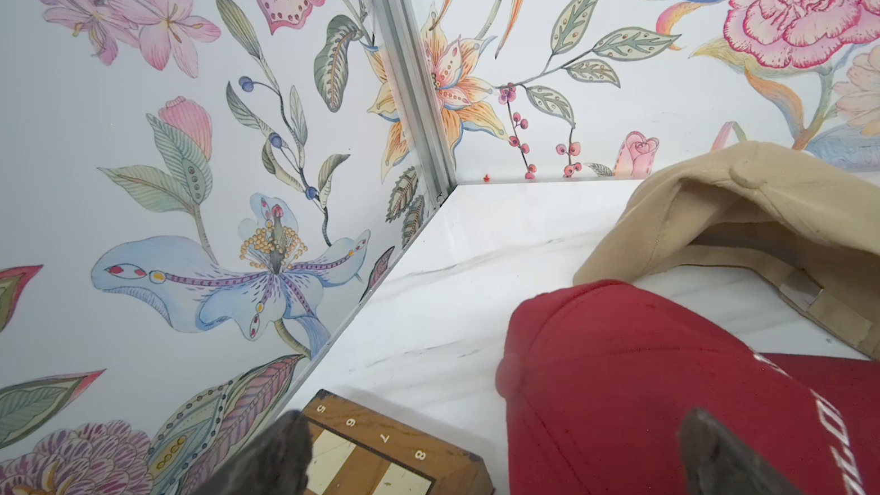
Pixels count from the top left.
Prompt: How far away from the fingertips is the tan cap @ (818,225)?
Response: 17.2 centimeters

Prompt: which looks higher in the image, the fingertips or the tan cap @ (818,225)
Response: the tan cap @ (818,225)

